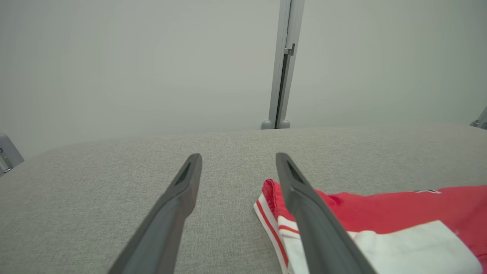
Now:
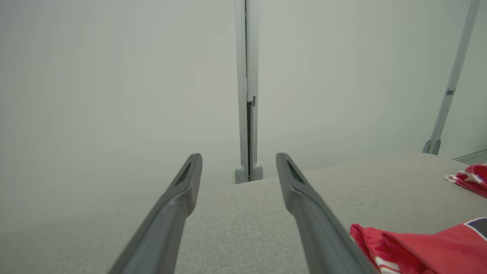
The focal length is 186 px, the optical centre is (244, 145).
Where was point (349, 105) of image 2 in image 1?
[397, 64]
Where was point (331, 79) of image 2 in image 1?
[383, 30]
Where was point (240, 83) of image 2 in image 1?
[280, 25]
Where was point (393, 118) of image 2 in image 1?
[443, 87]
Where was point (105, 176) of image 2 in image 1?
[139, 113]
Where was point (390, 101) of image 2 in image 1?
[445, 66]
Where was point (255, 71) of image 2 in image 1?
[299, 12]
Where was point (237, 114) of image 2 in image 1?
[272, 62]
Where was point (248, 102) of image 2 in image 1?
[285, 49]
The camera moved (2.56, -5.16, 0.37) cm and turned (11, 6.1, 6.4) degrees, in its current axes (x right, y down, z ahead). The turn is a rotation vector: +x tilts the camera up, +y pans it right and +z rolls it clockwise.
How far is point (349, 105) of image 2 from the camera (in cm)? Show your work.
In image 1: (397, 64)
Lens distortion: too large to triangulate
Depth by eye ≈ 77.2 cm
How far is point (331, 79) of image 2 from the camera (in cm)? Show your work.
In image 1: (383, 30)
Lens distortion: too large to triangulate
Depth by eye ≈ 70.9 cm
